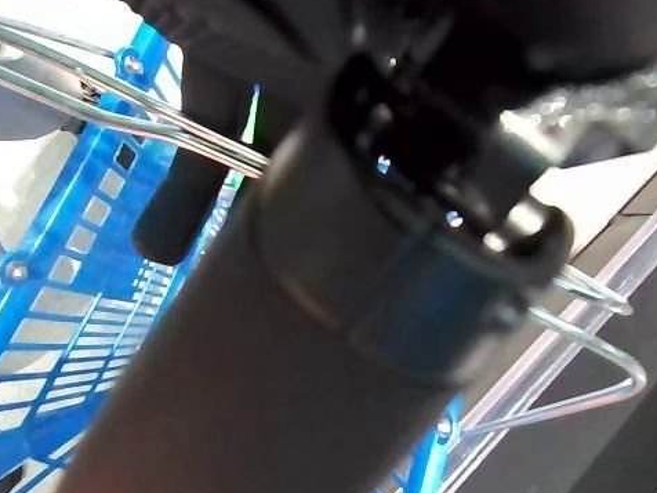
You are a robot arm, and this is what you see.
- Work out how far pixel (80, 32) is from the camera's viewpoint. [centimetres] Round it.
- 48 centimeters
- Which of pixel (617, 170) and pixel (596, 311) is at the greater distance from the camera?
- pixel (617, 170)
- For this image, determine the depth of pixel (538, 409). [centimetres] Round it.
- 46 centimeters
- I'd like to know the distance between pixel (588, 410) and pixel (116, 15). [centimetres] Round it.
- 73 centimeters
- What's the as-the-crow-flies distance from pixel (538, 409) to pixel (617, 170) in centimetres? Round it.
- 43 centimeters
